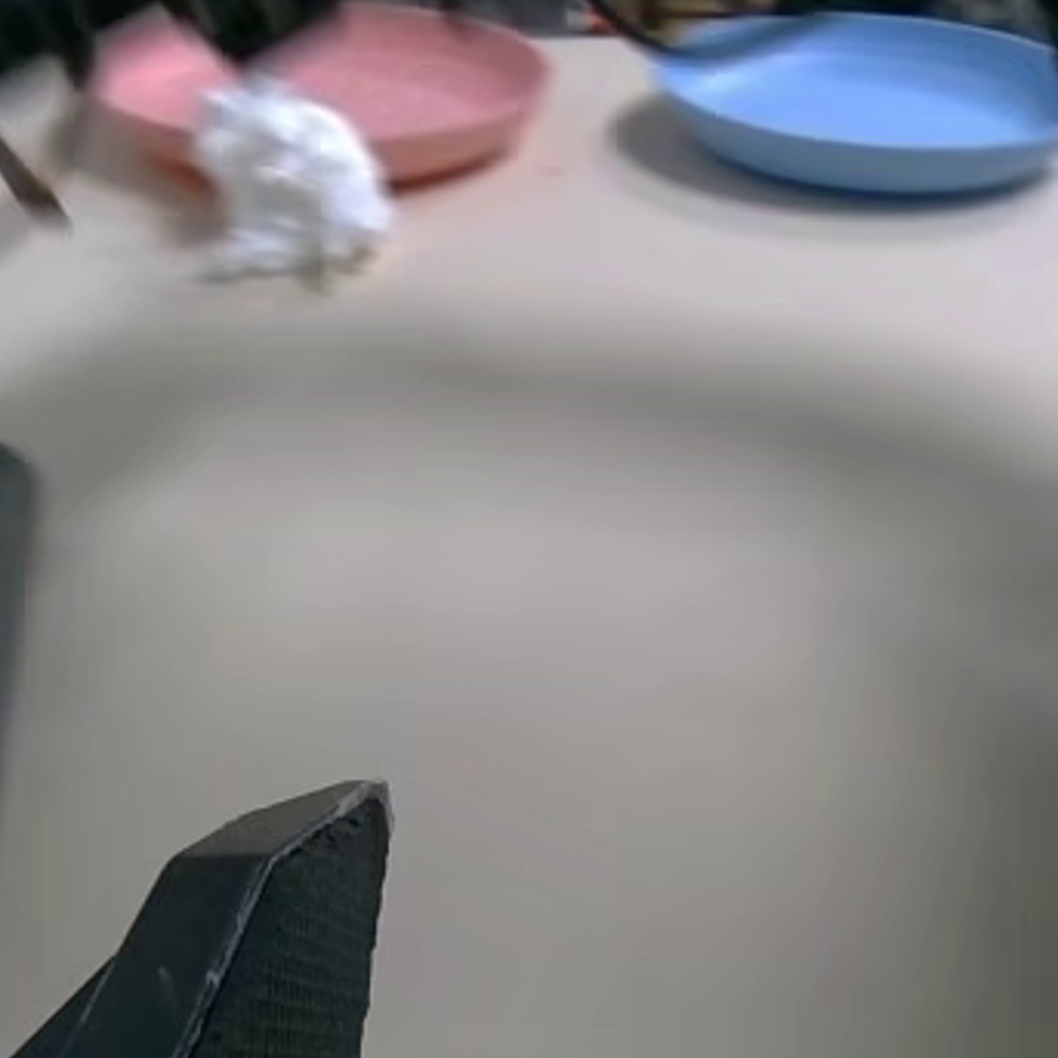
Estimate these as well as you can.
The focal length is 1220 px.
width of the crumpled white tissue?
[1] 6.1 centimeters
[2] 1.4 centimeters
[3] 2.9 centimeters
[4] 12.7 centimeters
1

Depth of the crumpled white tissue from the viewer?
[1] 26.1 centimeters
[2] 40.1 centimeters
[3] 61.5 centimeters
2

